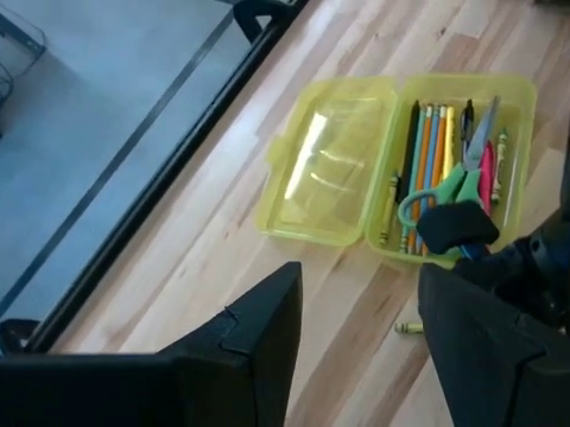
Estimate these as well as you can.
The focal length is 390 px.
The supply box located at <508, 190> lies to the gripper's right.
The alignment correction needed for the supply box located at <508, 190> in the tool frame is 17.0 centimetres to the right and 5.2 centimetres down.
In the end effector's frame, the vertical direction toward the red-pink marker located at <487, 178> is down.
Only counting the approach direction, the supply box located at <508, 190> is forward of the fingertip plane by 28.0 centimetres.
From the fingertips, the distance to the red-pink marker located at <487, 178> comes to 32.4 centimetres.
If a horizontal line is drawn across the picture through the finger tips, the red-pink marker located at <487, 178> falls above it.
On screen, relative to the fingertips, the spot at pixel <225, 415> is lower.
